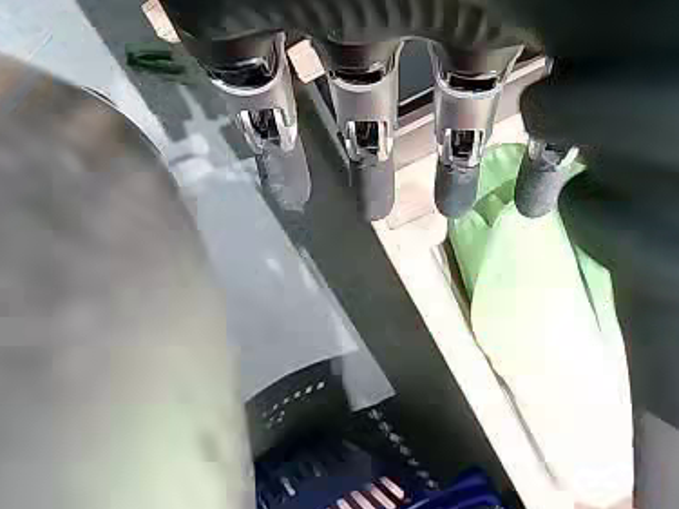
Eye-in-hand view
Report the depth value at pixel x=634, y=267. 6.2 cm
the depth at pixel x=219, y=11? 9.4 cm
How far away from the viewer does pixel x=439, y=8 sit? 7.8 cm
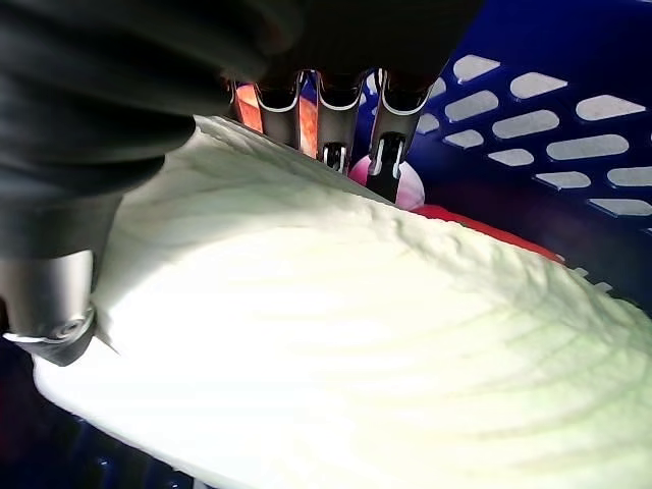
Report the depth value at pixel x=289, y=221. 11.3 cm
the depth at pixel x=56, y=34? 4.4 cm
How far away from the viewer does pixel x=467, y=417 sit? 9.3 cm
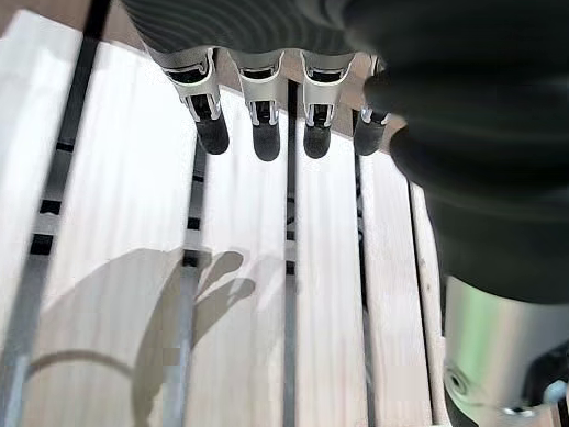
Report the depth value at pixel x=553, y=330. 8.0 cm
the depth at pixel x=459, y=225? 7.3 cm
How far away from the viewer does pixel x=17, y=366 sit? 17.5 cm
